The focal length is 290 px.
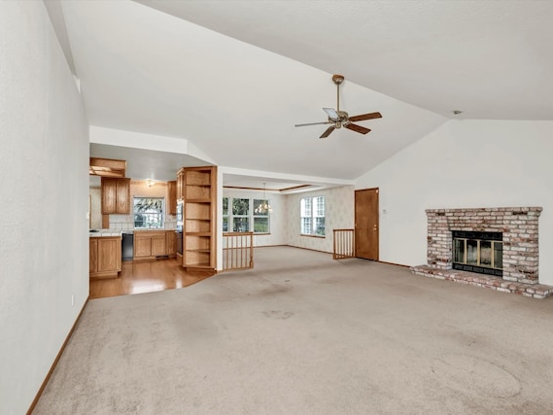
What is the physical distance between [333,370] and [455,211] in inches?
197

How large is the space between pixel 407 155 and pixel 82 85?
6603mm

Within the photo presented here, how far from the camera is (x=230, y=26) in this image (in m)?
2.62

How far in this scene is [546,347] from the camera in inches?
106

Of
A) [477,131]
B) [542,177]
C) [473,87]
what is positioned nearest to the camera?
[473,87]

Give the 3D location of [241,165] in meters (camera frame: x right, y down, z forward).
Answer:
(-0.81, -0.98, 6.77)

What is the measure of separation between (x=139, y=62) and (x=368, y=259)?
701 cm

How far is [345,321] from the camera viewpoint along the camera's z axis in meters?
3.47

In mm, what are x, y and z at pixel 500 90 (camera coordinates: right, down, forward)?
(2856, -1488, 3515)

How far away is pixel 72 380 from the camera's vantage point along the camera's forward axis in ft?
7.66

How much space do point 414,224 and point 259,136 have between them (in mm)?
4295

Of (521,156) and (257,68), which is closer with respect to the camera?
(257,68)

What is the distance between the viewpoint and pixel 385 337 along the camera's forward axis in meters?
2.99

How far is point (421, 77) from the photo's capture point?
133 inches

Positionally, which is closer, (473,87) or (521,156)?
(473,87)

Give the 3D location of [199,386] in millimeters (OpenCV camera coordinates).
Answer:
(-578, 1359, 2204)

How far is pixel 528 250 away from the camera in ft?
15.8

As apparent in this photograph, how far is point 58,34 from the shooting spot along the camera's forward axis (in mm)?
2697

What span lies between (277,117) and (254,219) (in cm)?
707

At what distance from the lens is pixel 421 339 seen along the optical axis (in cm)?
293

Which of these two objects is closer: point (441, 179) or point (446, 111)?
point (446, 111)

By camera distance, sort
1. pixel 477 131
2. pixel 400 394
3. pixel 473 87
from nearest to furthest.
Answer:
pixel 400 394 < pixel 473 87 < pixel 477 131

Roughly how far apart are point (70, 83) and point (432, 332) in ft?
15.6
